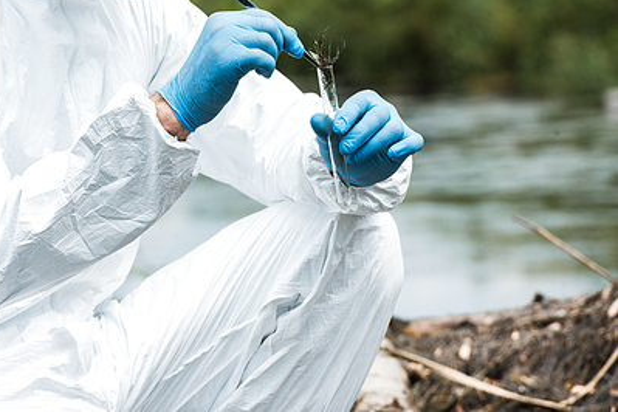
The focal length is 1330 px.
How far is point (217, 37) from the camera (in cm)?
136.1
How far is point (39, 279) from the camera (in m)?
1.31
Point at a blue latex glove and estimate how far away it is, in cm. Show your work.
Pixel: (226, 62)
Opposite edges: (172, 109), (278, 19)
Size in the image = sqrt((278 - 172)**2 + (109 - 19)**2) = 139 px
Actual size ~ 14.0 cm
Distance = focal length * actual size / size in the image = 1330 * 14.0 / 139 = 134.0 cm
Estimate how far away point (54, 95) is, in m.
1.53
